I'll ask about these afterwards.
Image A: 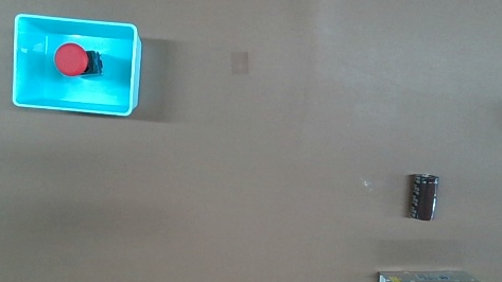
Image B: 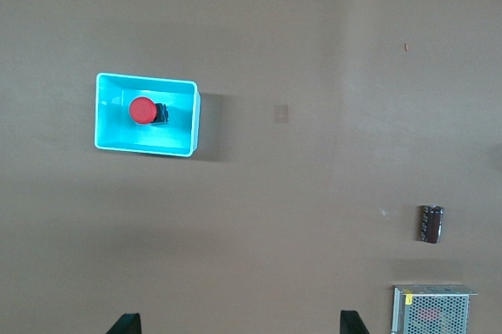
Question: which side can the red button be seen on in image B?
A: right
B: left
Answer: B

